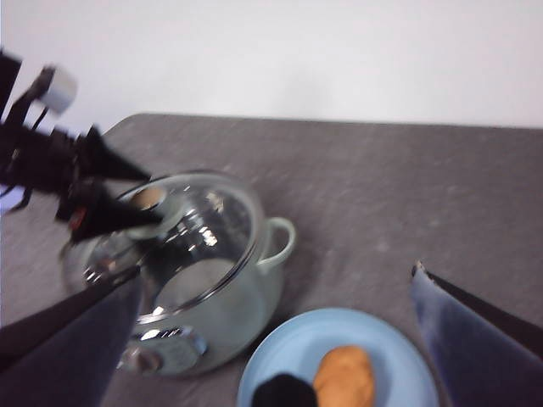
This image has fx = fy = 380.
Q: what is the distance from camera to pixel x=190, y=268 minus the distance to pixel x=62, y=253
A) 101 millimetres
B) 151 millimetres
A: A)
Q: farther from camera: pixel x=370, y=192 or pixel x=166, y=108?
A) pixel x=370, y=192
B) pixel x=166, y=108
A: B)
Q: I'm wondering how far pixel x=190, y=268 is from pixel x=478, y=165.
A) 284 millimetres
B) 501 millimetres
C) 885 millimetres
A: B)
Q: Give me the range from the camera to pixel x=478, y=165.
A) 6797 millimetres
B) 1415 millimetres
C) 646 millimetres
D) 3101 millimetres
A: C)
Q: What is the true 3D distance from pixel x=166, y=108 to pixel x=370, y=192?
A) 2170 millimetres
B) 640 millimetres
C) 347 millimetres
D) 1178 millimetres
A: B)
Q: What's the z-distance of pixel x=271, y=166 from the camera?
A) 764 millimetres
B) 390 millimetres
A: A)
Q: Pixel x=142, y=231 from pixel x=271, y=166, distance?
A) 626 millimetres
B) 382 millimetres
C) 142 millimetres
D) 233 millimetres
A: B)
